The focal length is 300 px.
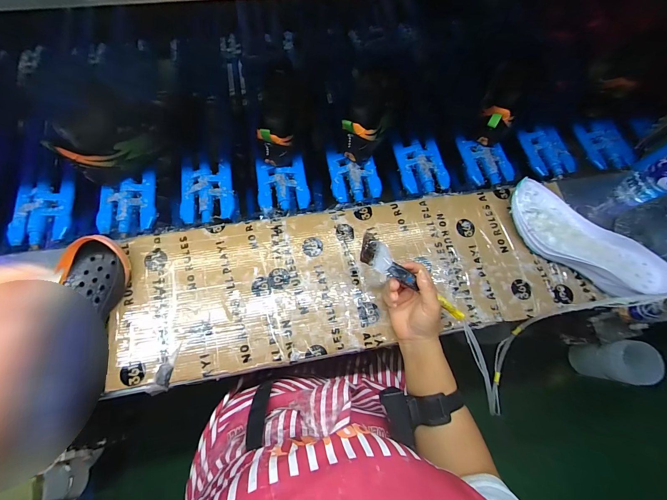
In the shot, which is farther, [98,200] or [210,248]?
[98,200]

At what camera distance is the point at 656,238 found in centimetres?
52.8

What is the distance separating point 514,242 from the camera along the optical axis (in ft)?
1.768

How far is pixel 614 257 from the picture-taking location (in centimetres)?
53.4

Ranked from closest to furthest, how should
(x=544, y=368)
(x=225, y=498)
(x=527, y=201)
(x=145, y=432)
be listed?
(x=225, y=498) → (x=527, y=201) → (x=544, y=368) → (x=145, y=432)

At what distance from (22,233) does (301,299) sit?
0.500 meters

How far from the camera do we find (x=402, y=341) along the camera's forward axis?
0.449m

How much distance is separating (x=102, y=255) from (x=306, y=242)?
0.306 metres

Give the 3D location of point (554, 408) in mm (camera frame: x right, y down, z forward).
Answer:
(707, 508, 964)

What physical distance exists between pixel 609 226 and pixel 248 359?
70.4cm

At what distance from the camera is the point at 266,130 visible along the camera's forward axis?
0.489 m

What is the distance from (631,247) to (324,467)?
63.2cm

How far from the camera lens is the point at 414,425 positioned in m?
0.410

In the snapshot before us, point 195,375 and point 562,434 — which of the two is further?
point 562,434

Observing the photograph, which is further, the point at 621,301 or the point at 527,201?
the point at 527,201

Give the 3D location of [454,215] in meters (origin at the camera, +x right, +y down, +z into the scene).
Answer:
(0.216, -0.062, 0.545)

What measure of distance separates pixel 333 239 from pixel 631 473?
3.715 ft

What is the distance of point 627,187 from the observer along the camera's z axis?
58.6 cm

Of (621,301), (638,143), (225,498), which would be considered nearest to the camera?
(225,498)

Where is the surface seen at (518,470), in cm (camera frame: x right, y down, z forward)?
(68.7, 82.1, 112.2)

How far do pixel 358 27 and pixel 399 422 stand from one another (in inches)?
33.57

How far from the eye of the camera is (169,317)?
0.458 meters

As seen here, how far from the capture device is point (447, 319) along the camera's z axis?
48.1cm
